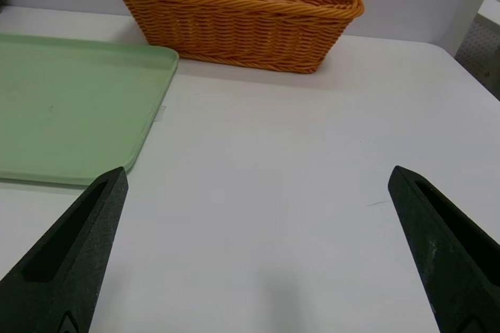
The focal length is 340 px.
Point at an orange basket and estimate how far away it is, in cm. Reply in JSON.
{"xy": [272, 35], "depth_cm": 39.7}
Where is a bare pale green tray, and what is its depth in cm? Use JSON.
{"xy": [16, 107], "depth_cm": 33.7}
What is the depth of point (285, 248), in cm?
23.0
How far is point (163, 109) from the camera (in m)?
0.352
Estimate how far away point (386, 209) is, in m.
0.264
